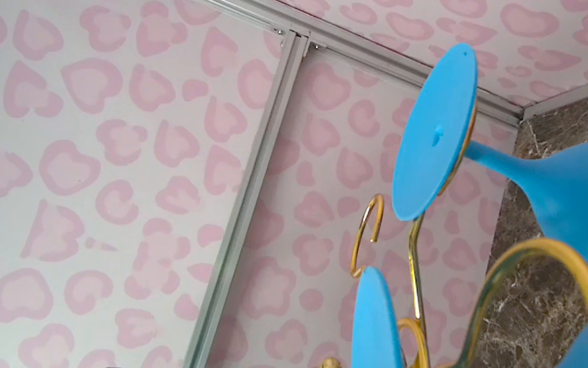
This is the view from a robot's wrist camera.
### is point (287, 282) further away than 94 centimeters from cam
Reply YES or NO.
NO.

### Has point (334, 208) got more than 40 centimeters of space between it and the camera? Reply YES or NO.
YES.

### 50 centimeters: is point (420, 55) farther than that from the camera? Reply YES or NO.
YES.

